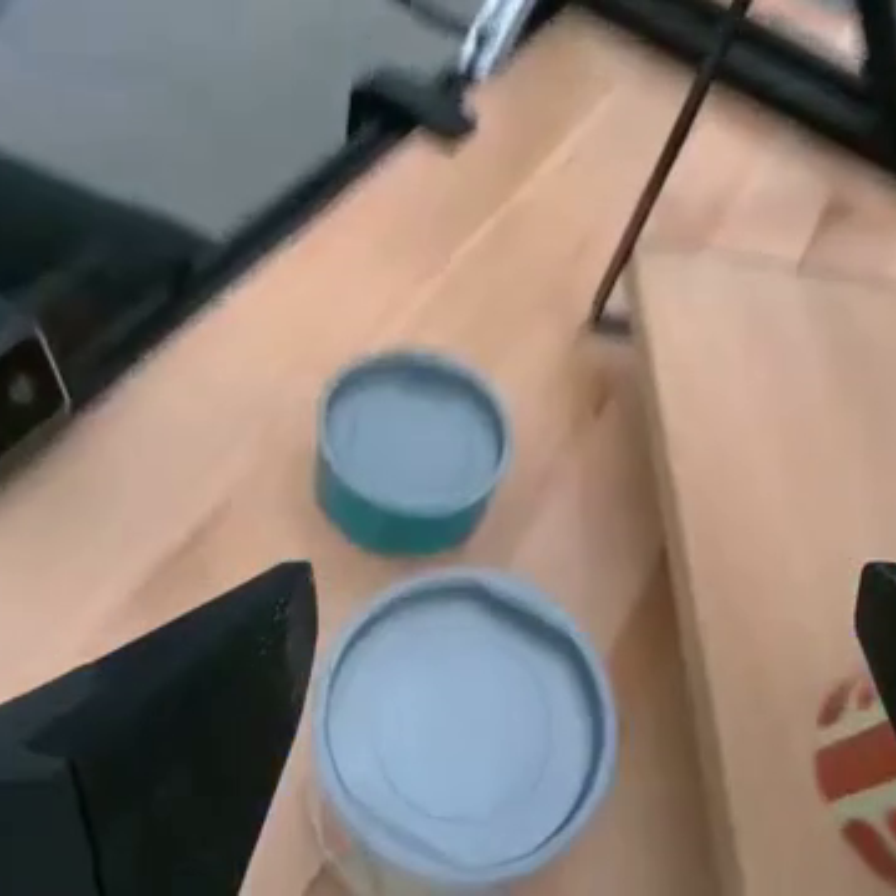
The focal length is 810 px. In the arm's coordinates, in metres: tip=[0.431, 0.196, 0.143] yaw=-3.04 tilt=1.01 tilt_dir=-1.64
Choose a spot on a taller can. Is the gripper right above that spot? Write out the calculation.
Taller can: at (459, 710)
Spot straight below the gripper: (484, 743)
Error right in the image ≈ -0.005 m
Error up in the image ≈ 0.007 m
Image right, in the arm's axes = (cos(yaw), sin(yaw)) = (cos(-3.04), sin(-3.04)) = (-0.995, -0.101)
Image up, in the arm's axes = (-sin(yaw), cos(yaw)) = (0.101, -0.995)
Move = error right × image right + error up × image up = -0.005 × (-0.995, -0.101) + 0.007 × (0.101, -0.995) = (0.006, -0.006) m
Goal = tip + move = (0.431, 0.196) + (0.006, -0.006) = (0.437, 0.190) m
Distance to move = √(0.006² + (-0.006)²) = 0.008 m
Lined up (within 0.02 m)? 0.008 < 0.02, so yes
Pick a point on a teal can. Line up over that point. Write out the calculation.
Teal can: at (411, 449)
Spot straight below the gripper: (484, 743)
Error right in the image ≈ -0.017 m
Error up in the image ≈ 0.105 m
Image right, in the arm's axes = (cos(yaw), sin(yaw)) = (cos(-3.04), sin(-3.04)) = (-0.995, -0.101)
Image up, in the arm's axes = (-sin(yaw), cos(yaw)) = (0.101, -0.995)
Move = error right × image right + error up × image up = -0.017 × (-0.995, -0.101) + 0.105 × (0.101, -0.995) = (0.028, -0.103) m
Goal = tip + move = (0.431, 0.196) + (0.028, -0.103) = (0.459, 0.093) m
Distance to move = √(0.028² + (-0.103)²) = 0.107 m
Already lined up (within 0.02 m)? 0.107 ≥ 0.02, so no
